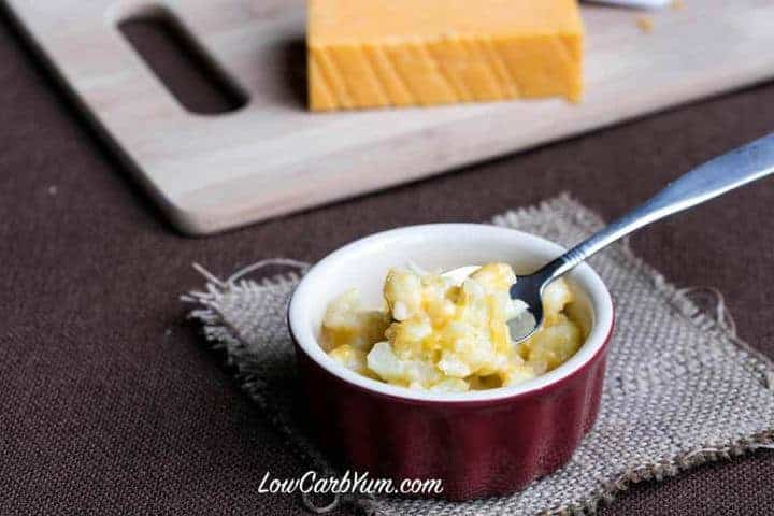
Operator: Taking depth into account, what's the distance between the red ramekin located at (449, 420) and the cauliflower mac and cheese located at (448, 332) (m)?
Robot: 0.024 m
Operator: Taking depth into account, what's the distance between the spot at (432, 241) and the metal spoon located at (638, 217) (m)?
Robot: 0.061 m
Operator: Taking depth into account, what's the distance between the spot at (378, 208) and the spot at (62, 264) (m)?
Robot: 0.114 m
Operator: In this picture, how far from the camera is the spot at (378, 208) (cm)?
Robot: 65.1 cm
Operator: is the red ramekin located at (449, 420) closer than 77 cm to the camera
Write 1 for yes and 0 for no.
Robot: 1
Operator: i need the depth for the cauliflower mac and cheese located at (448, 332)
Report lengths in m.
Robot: 0.488 m
